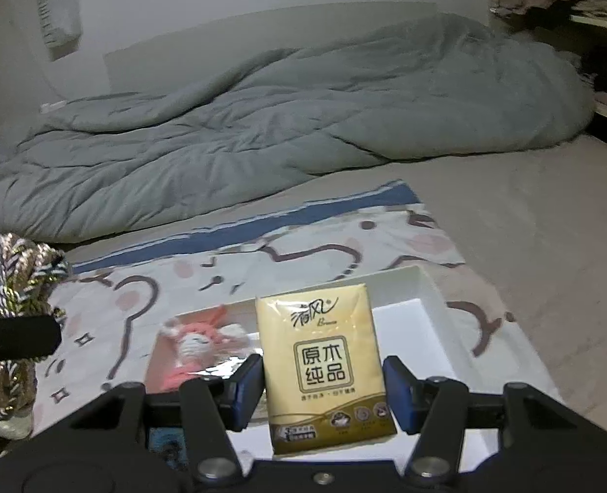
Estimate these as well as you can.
(1) what depth is pixel (448,160) at
Use cm. Tell me briefly.
Solution: Roughly 74.4 centimetres from the viewpoint.
(2) Range to pixel (341,69), in cm? Tell me briefly.
Solution: Estimated at 91.4 centimetres.
(3) From this vantage point, how far off is pixel (140,126), in cm? Tell me briefly.
Solution: Pixel (140,126) sits about 92.4 centimetres away.
(4) Quick one: pixel (203,285) or pixel (169,115), which is farther out from the camera? Tell me briefly.
Solution: Probably pixel (169,115).
(5) Guess how far pixel (91,301) is from the lens. Use cm. Tell me briefly.
Solution: The camera is 52.0 centimetres from pixel (91,301).
(6) what depth is pixel (390,75) at
Use cm. Tell me briefly.
Solution: Close to 89.8 centimetres.
